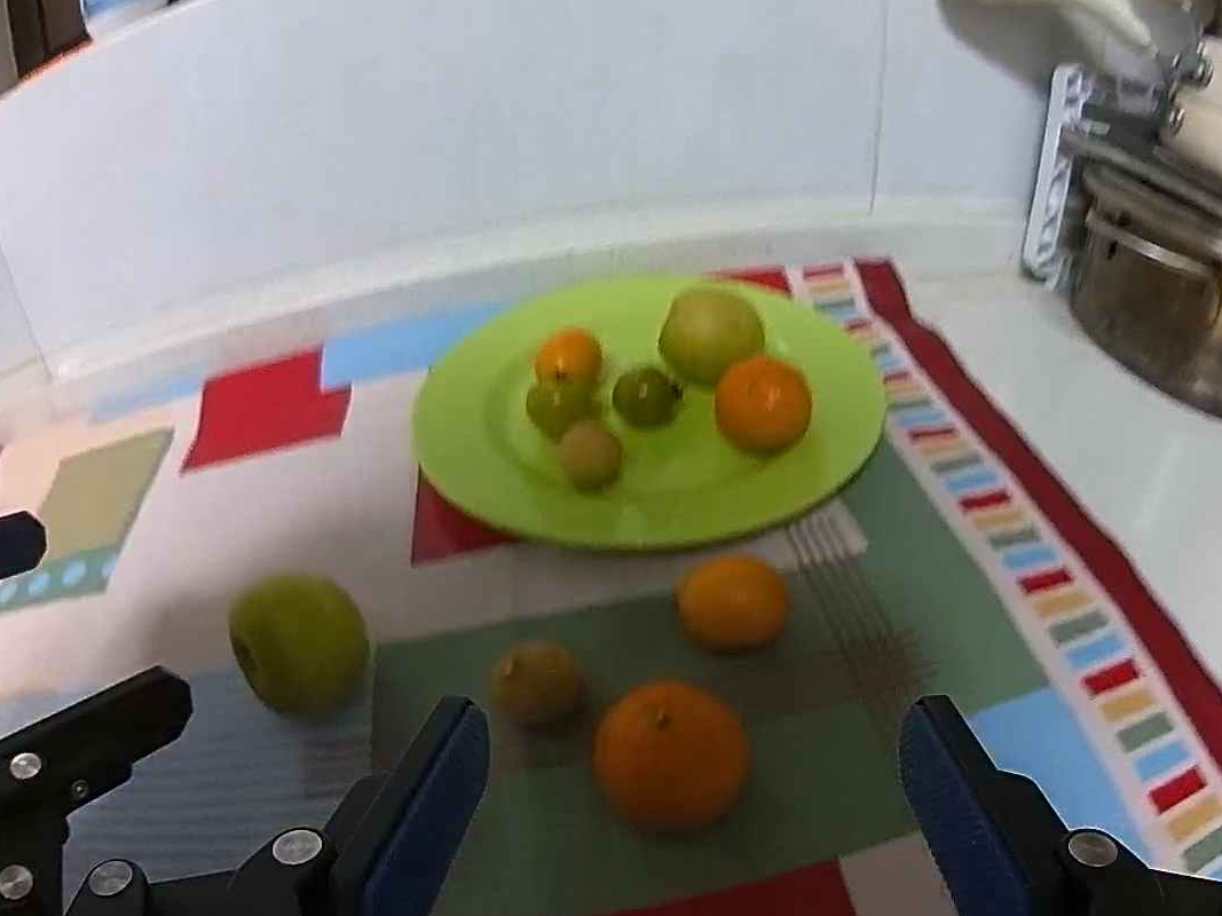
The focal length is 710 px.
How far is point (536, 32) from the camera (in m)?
0.312
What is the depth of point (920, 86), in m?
0.377
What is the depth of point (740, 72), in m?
0.354
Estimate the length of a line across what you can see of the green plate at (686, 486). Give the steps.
Actual span ~ 21.5 cm
Edges: (414, 412), (884, 412)
Span in pixels = 884 - 414 = 470 px
